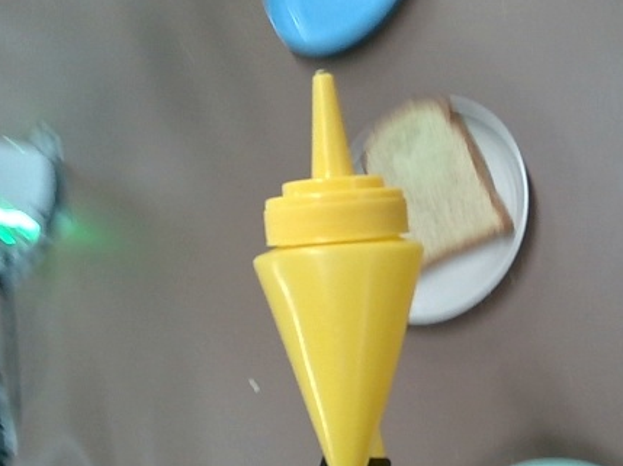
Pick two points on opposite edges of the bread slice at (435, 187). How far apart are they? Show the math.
Physical size ≈ 14.4 cm
Endpoints: (396, 109), (466, 248)
Size in pixels = sqrt((466 - 396)^2 + (248 - 109)^2) = 156 px
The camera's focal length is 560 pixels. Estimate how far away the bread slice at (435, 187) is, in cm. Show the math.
Distance from the camera = focal length * physical size / size in pixels = 560 * 14.4 / 156 = 51.7 cm
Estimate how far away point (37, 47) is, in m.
0.965
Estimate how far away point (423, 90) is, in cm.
54.9
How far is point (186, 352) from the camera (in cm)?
67.2
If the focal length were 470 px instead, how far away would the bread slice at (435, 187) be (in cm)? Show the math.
Distance from the camera = focal length * physical size / size in pixels = 470 * 14.4 / 156 = 43.4 cm
